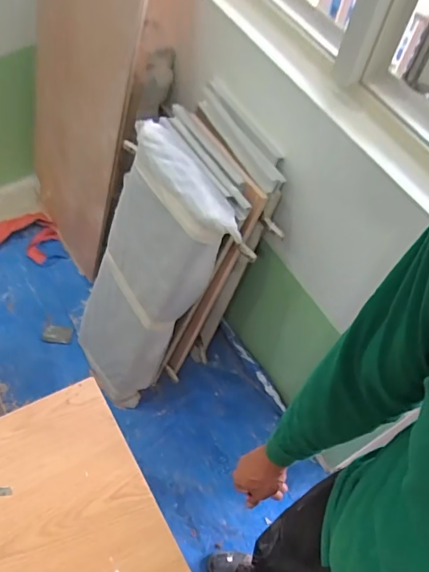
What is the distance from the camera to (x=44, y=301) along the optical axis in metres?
1.75

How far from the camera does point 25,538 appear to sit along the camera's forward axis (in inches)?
27.60

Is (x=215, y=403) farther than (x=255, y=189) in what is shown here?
Yes

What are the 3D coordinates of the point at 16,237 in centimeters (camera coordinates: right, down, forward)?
(-87.0, -19.0, 198.5)

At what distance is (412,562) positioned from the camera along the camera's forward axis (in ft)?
0.97

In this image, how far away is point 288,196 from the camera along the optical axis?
49.27 inches

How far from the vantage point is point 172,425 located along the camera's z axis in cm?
153.2

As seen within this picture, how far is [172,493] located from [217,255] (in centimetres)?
74.4

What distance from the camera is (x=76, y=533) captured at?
2.366 feet

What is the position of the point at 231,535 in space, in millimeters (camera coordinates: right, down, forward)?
(64, 799, 1295)

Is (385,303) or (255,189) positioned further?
(255,189)

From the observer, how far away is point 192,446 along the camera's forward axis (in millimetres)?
1507

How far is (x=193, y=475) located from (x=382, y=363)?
1132 millimetres

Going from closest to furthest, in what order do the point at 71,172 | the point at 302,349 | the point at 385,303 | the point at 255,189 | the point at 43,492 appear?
the point at 385,303 < the point at 43,492 < the point at 255,189 < the point at 302,349 < the point at 71,172

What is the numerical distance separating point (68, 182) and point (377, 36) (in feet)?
3.41

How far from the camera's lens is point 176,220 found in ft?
3.91

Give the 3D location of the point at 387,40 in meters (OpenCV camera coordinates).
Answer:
(0.306, -0.422, 1.093)

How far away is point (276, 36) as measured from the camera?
114.9 centimetres

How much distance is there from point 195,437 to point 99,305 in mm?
572

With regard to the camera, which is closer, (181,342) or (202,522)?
(202,522)

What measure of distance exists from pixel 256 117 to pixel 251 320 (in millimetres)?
664

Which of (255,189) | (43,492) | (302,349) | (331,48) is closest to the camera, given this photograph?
(43,492)

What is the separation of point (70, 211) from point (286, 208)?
0.86 m
